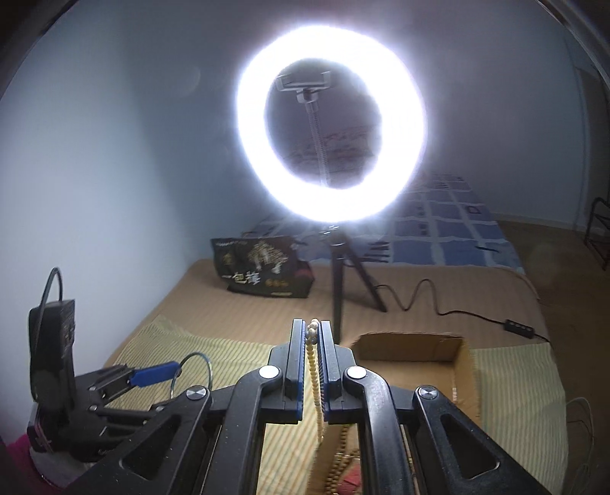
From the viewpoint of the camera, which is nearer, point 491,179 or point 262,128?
point 262,128

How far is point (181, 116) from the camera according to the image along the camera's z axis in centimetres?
60.6

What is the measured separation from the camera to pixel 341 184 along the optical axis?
0.926ft

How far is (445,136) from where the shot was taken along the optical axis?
3.678ft

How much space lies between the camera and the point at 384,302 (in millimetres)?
456

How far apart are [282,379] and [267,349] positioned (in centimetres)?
35.6

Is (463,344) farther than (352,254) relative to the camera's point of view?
No

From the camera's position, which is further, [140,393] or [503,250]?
[503,250]

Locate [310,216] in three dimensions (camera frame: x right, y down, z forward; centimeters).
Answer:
(0.6, -7.0, 33.2)

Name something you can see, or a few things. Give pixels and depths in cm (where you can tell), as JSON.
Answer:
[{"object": "cream bead necklace", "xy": [312, 365]}, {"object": "box", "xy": [463, 365], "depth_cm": 24.9}, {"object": "bangle", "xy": [207, 361]}]

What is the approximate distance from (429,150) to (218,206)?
1287 millimetres

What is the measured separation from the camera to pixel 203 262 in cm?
74.3

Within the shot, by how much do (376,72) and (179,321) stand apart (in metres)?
0.626

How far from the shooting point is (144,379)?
0.549ft

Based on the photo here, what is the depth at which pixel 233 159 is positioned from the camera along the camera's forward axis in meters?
0.875

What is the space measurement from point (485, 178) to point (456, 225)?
0.931 meters

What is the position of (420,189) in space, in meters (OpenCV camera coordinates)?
(0.562, -0.374, 1.022)

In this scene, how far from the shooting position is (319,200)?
31.3cm
